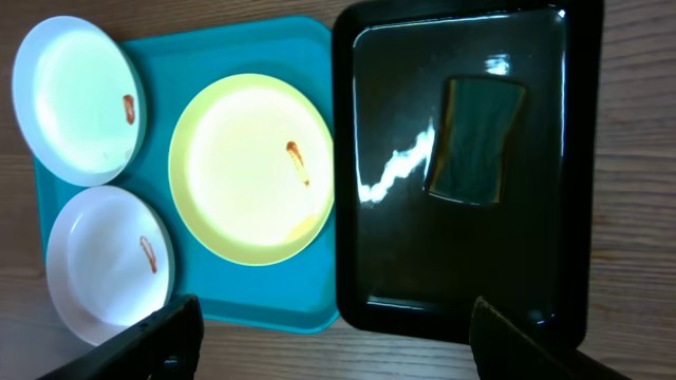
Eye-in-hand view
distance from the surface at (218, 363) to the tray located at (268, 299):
11 centimeters.
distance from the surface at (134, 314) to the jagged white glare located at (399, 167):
36 centimeters.
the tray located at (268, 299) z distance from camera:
36 centimeters.
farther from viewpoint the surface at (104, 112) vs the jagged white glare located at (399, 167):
The surface at (104, 112).
